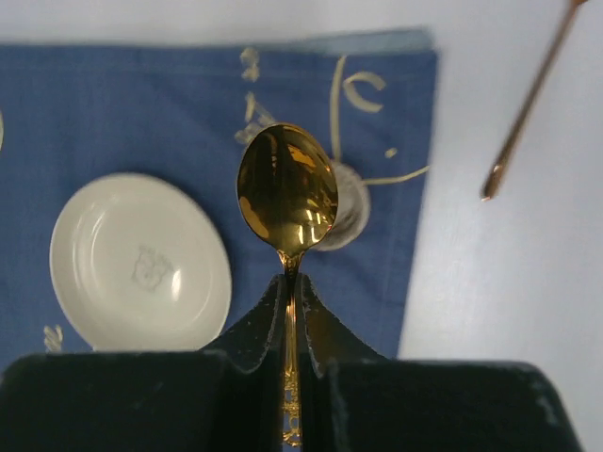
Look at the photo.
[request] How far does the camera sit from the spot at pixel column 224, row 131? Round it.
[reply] About 34 cm from the camera.
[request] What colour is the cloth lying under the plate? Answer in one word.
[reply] Blue
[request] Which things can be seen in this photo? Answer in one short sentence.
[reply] A shiny gold spoon held by a black gripper, a white plate, a patterned cloth, a small round metallic-looking object and a thin brown stick are in view.
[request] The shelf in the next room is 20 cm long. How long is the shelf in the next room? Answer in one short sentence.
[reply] The shelf in the next room is 20 cm long.
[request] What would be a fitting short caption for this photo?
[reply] Gripper holding utensil above table
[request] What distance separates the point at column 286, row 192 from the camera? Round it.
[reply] Its depth is about 13 cm.
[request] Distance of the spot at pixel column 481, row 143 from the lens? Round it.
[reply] I'd estimate 30 cm.
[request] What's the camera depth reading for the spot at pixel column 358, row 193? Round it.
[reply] About 29 cm from the camera.
